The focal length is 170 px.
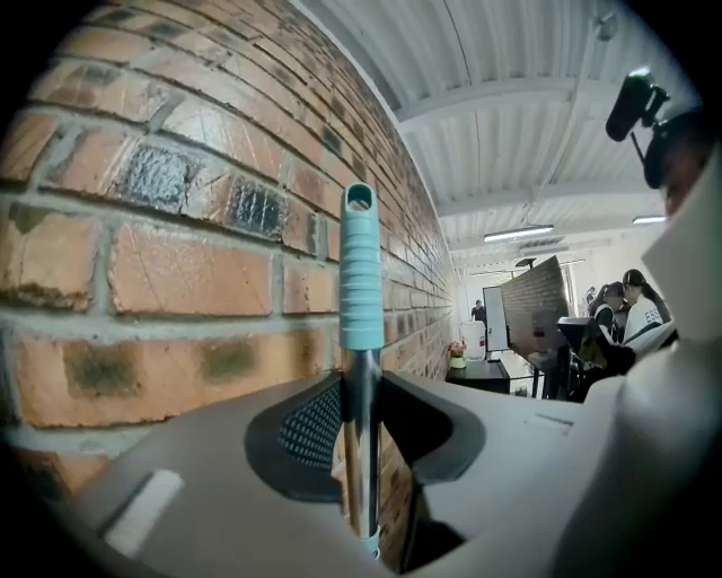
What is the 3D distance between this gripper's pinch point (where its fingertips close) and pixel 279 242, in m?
0.124

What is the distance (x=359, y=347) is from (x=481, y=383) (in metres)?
1.197

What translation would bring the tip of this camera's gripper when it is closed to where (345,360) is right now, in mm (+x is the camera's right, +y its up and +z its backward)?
(-17, 8, 11)

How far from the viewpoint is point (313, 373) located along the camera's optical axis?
0.150 m

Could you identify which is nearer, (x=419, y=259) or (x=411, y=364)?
(x=411, y=364)

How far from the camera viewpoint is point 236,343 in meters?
0.098

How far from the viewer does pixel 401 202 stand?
491 mm

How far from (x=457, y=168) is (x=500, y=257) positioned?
3635mm

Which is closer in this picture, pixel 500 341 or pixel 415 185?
pixel 415 185

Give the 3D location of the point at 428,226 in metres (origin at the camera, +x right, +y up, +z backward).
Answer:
(0.406, 0.365, -0.946)

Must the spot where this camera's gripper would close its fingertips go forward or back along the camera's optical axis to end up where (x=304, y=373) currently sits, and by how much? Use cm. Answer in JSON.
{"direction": "forward", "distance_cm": 3.1}

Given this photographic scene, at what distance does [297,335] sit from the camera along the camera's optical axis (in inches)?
5.58

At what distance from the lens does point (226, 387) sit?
0.085 metres

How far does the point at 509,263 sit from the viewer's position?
12.205 ft

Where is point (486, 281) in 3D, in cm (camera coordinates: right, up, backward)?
(342.5, 15.2, -399.0)

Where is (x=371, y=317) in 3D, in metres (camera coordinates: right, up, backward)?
(0.007, -0.018, -0.097)

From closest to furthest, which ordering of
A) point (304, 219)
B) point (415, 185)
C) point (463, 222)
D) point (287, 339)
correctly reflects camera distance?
point (287, 339) → point (304, 219) → point (415, 185) → point (463, 222)

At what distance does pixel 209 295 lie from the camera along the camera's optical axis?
0.285 ft

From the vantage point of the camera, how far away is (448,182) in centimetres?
173.2

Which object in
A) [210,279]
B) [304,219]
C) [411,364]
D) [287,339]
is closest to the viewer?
[210,279]

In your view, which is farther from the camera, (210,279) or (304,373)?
(304,373)

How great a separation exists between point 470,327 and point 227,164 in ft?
6.538

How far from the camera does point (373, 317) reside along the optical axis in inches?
3.84

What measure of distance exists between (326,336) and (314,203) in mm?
147

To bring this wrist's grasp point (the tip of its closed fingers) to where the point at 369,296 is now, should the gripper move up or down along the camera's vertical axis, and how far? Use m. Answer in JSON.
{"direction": "up", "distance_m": 0.048}

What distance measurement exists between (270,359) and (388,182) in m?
0.483

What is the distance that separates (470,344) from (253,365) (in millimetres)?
1919
